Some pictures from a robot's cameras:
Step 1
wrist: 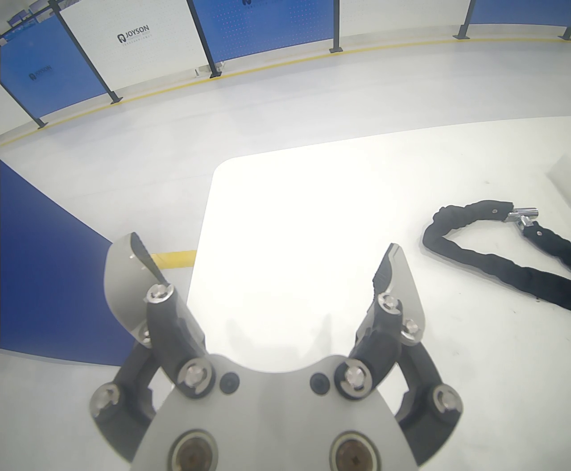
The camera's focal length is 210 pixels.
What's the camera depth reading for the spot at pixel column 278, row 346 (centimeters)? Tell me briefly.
Maybe 27cm.
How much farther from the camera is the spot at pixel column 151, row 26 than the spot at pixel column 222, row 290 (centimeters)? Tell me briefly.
Roughly 188cm.
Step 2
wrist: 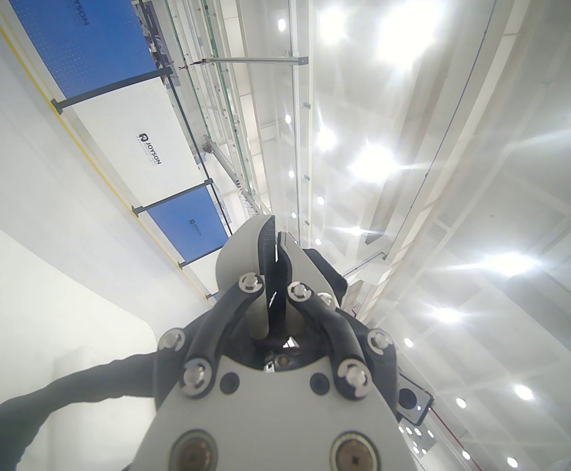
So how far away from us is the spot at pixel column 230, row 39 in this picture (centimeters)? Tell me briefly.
Estimated at 471cm.
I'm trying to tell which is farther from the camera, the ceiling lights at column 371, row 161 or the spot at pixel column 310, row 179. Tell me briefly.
I think the spot at pixel column 310, row 179.
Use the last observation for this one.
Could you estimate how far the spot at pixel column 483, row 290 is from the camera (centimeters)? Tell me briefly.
Close to 364cm.
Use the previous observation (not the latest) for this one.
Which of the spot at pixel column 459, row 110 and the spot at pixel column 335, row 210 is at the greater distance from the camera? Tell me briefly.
That would be the spot at pixel column 459, row 110.
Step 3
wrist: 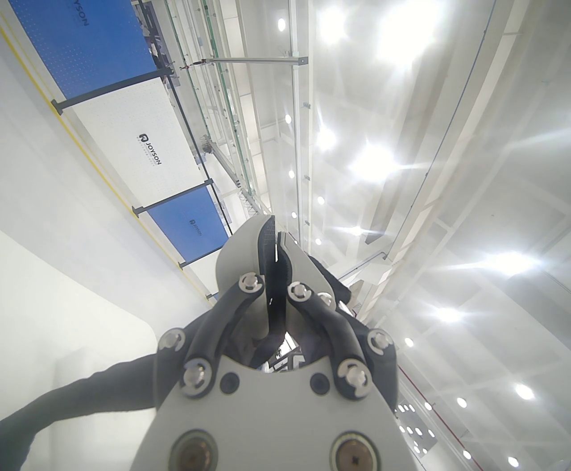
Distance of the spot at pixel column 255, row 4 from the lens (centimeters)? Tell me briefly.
Its depth is about 386cm.
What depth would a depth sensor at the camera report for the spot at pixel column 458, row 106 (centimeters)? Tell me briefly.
Its depth is about 258cm.
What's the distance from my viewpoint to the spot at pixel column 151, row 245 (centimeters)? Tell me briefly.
I'd say 332cm.
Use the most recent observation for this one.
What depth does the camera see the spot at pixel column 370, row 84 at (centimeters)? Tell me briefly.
It's about 336cm away.
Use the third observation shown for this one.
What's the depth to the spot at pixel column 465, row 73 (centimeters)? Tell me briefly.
Estimated at 236cm.
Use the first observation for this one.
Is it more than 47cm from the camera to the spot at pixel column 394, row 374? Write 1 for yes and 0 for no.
0
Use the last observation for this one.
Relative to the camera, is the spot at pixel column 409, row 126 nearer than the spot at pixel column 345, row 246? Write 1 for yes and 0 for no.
1
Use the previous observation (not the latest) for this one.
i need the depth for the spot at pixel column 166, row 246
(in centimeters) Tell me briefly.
Maybe 372cm.
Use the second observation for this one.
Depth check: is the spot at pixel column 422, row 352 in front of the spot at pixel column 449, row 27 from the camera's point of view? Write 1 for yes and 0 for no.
0
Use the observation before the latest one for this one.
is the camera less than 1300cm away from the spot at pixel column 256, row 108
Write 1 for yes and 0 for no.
1
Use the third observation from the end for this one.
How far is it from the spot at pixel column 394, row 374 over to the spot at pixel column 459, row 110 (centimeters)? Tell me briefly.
Roughly 222cm in a straight line.
